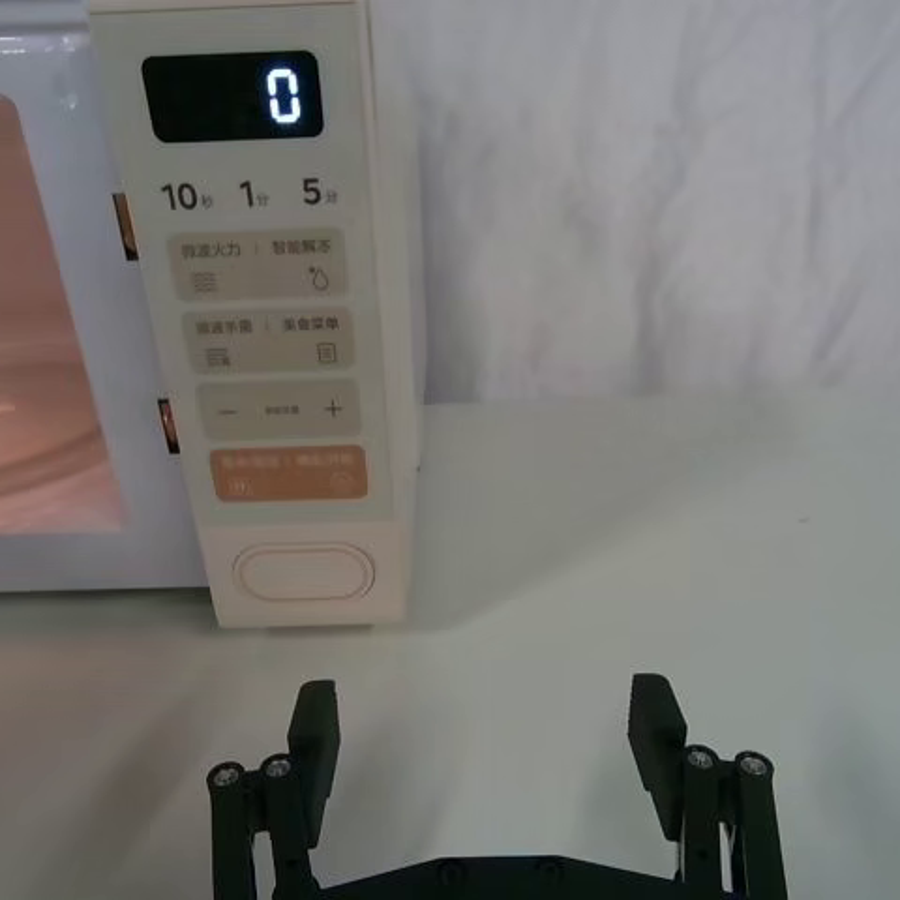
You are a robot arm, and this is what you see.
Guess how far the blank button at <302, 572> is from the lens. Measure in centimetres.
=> 30.1 centimetres.
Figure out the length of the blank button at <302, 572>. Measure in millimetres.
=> 57 millimetres.
